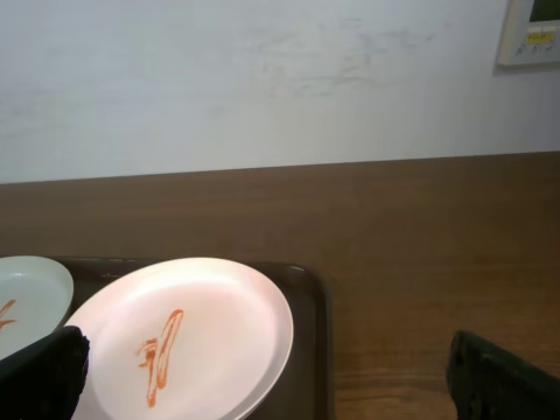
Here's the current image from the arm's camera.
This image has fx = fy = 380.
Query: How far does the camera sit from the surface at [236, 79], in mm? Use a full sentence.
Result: The surface at [236, 79] is at a depth of 574 millimeters.
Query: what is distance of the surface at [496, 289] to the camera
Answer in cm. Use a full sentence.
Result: Along the camera's viewing axis, the surface at [496, 289] is 36.5 centimeters out.
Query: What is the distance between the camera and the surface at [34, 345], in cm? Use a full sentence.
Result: The z-distance from the camera to the surface at [34, 345] is 7.8 centimeters.
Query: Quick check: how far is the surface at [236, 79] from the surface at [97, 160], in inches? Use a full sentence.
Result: The 3D distance between the surface at [236, 79] and the surface at [97, 160] comes to 10.6 inches.
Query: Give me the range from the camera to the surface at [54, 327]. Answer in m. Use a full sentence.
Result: From where the picture was taken, the surface at [54, 327] is about 0.315 meters away.
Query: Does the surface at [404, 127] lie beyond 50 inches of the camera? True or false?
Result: False.
